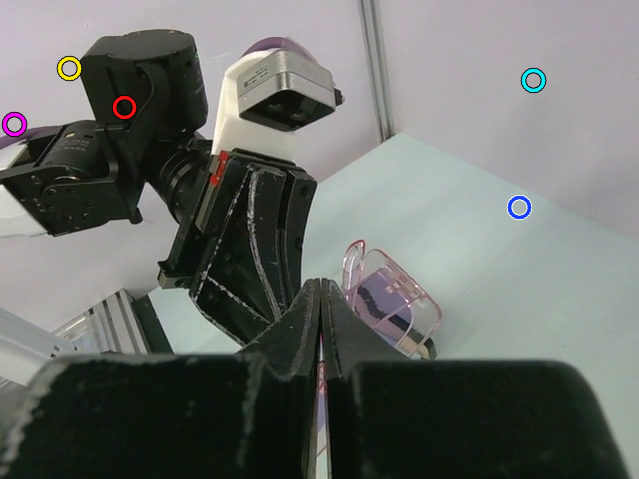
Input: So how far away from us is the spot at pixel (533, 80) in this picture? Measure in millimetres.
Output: 603
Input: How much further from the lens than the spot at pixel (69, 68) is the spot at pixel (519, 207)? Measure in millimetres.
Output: 127
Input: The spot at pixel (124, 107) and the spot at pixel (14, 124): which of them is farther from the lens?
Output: spot at pixel (14, 124)
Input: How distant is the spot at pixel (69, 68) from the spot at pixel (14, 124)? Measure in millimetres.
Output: 119
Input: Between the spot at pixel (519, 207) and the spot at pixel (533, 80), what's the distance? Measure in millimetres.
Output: 222
